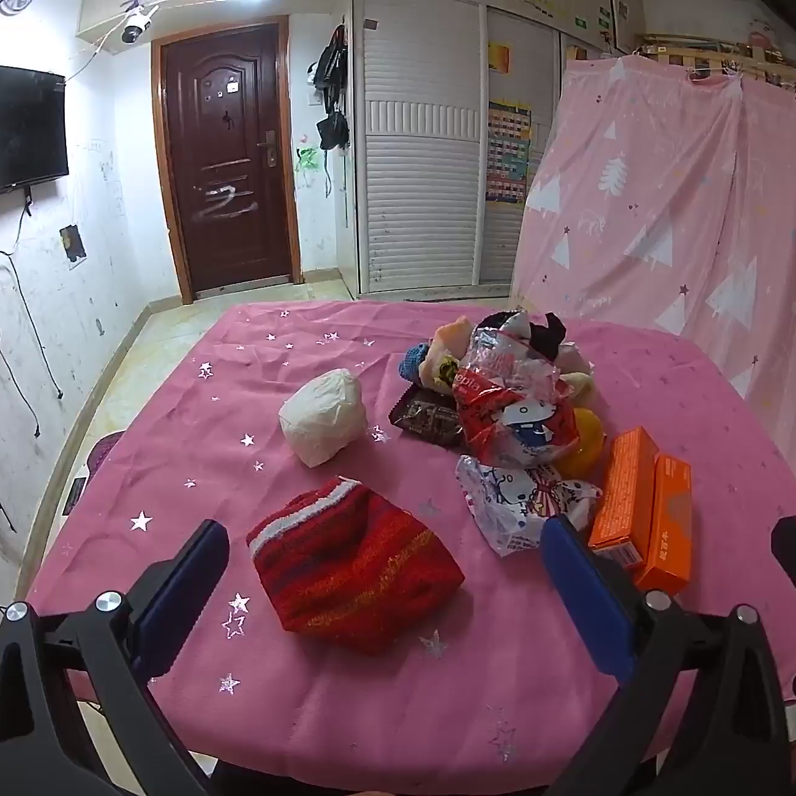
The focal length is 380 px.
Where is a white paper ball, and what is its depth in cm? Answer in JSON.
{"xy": [323, 417], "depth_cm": 19.5}
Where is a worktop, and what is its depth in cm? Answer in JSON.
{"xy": [501, 703], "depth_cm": 10.9}
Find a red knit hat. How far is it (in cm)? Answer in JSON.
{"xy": [355, 575], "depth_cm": 13.6}
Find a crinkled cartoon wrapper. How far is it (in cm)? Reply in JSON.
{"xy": [513, 499], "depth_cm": 16.6}
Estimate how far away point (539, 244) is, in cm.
147.6
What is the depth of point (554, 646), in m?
0.13
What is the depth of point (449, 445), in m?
0.23
